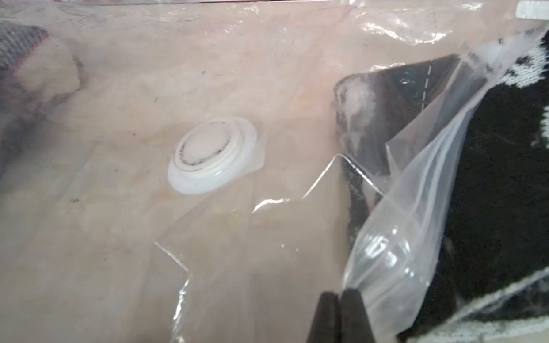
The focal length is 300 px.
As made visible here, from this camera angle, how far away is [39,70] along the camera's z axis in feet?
0.905

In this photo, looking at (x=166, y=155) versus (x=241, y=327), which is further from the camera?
(x=166, y=155)

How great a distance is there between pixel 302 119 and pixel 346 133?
4.1 cm

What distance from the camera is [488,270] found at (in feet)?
0.384

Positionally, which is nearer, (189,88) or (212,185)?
(212,185)

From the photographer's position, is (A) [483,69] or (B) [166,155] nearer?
(A) [483,69]

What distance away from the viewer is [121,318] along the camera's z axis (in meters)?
0.188

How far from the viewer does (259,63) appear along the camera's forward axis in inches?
11.99

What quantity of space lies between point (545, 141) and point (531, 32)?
0.334 feet

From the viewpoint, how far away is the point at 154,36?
35.0cm

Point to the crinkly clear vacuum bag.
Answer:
[230,243]

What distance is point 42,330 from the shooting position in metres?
0.192

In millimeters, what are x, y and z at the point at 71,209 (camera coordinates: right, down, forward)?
(-129, 21, 232)

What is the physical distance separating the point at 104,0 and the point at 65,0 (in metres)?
0.054

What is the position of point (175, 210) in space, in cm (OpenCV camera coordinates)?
(-6.2, 2.3, 22.1)

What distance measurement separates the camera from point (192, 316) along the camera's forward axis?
0.599ft

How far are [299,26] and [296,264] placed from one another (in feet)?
0.858

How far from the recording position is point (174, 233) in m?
0.211
